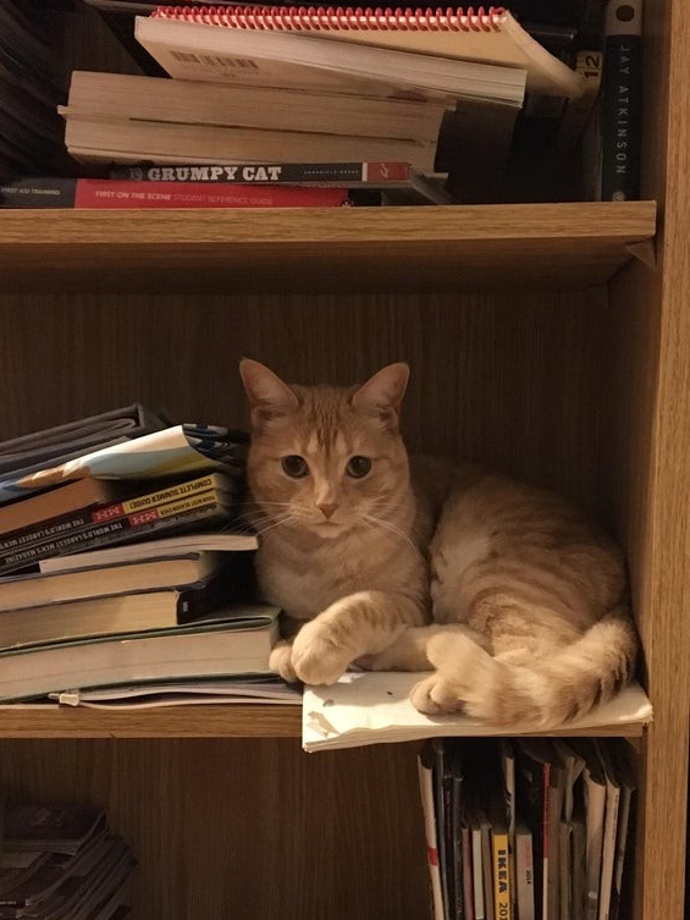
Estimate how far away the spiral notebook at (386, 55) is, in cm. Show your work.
Edges: (146, 50), (560, 61)
Physical size ~ 33.6 cm
Size in the image = sqrt((560 - 146)**2 + (61 - 50)**2) = 414 px
Focal length ~ 1070 px
Depth = focal length * physical size / size in the image = 1070 * 33.6 / 414 = 86.8 cm
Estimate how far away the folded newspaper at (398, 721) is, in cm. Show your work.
Edges: (301, 715), (648, 697)
Physical size ~ 28.1 cm
Size in the image = sqrt((648 - 301)**2 + (715 - 697)**2) = 347 px
Depth = focal length * physical size / size in the image = 1070 * 28.1 / 347 = 86.6 cm
